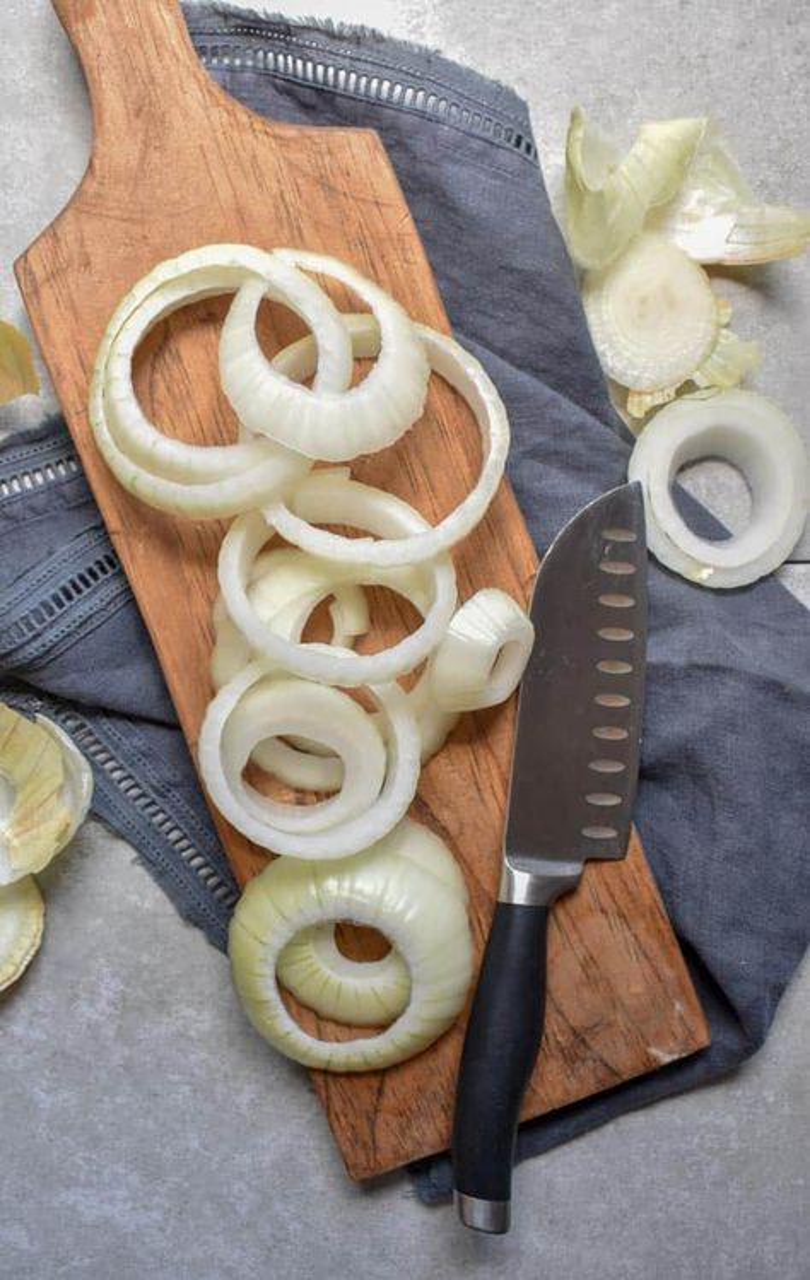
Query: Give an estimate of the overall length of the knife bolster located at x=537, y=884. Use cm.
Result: 3.0cm.
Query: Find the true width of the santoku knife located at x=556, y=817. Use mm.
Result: 43mm.
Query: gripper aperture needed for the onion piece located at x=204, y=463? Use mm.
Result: 93mm.
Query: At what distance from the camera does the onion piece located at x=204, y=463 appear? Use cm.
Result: 75.9cm.
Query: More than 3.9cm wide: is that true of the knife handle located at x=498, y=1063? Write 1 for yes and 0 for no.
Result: 0
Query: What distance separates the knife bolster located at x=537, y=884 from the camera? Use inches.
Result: 30.9in.
